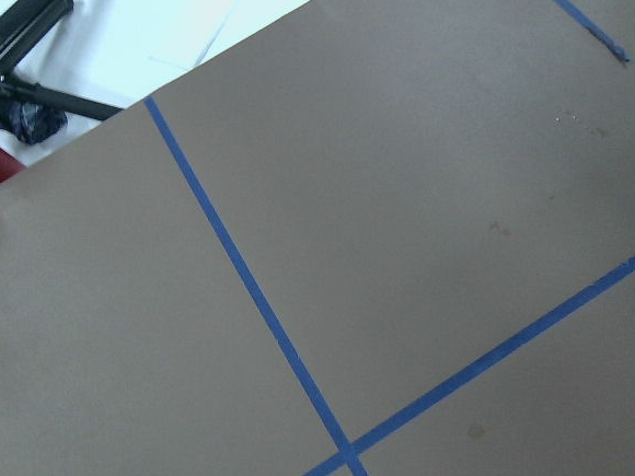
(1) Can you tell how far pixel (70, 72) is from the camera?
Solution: 70 centimeters
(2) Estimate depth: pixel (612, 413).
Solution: 38 centimeters
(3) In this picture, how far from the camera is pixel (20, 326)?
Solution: 47 centimeters
